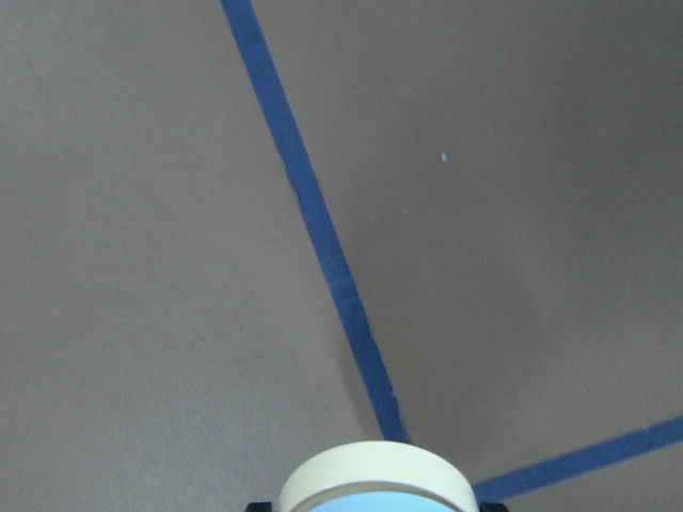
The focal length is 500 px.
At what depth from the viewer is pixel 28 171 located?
0.643 feet

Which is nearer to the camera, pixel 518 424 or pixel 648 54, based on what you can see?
pixel 648 54

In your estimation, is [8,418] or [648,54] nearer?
[648,54]

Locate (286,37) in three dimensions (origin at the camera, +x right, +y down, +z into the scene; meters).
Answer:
(-0.021, -0.082, 0.185)

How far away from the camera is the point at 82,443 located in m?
0.211

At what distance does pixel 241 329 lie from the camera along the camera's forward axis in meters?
0.202

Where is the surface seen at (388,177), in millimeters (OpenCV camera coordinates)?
(18, -31, 191)

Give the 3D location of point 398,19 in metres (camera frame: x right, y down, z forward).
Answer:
(0.021, -0.088, 0.182)

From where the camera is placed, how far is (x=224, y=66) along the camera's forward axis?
18.7cm

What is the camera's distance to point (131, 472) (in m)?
0.212

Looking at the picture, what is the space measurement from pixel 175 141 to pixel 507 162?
0.128 m

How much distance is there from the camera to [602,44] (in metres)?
0.181

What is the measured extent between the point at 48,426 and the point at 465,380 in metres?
0.177

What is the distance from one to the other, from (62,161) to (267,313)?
100 mm

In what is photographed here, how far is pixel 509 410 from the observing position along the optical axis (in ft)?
0.665

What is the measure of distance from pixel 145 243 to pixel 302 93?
8.6 cm

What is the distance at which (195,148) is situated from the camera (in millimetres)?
192

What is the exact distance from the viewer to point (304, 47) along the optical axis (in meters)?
0.185

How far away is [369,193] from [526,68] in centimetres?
7.4

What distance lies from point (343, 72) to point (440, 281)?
0.088m

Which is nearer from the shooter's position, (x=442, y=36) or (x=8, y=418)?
(x=442, y=36)
